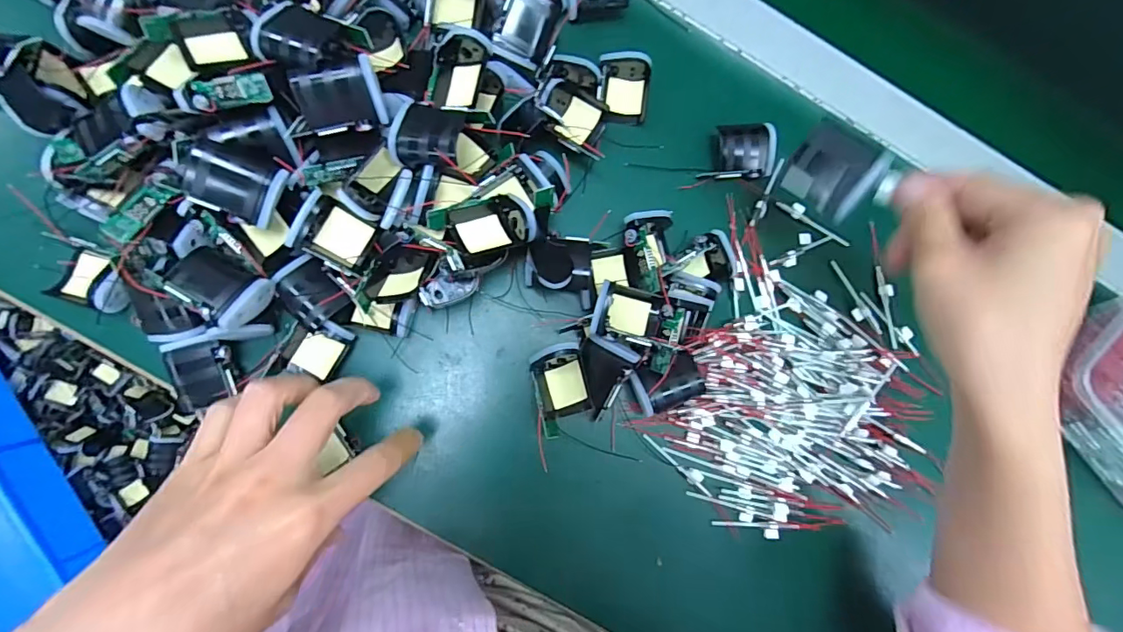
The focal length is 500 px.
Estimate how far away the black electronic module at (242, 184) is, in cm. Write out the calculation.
Opposite edges: (184, 160), (279, 200)
Real size ≈ 5.5 cm
Apparent size = √((279 − 184)² + (200 − 160)²) = 103 px
Distance = focal length × real size / apparent size = 500 × 5.5 / 103 = 26.7 cm
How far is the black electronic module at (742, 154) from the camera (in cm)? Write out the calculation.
Opposite edges: (698, 176), (774, 127)
Real size ≈ 6.4 cm
Apparent size = √((774 − 698)² + (176 − 127)²) = 90 px
Distance = focal length × real size / apparent size = 500 × 6.4 / 90 = 35.6 cm
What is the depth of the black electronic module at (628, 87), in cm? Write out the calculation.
Opposite edges: (625, 51), (625, 122)
Real size ≈ 5.0 cm
Apparent size = 122 − 51 = 71 px
Distance = focal length × real size / apparent size = 500 × 5.0 / 71 = 35.2 cm
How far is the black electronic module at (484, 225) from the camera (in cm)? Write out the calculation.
Opposite edges: (443, 228), (533, 212)
Real size ≈ 5.2 cm
Apparent size = √((533 − 443)² + (228 − 212)²) = 91 px
Distance = focal length × real size / apparent size = 500 × 5.2 / 91 = 28.6 cm
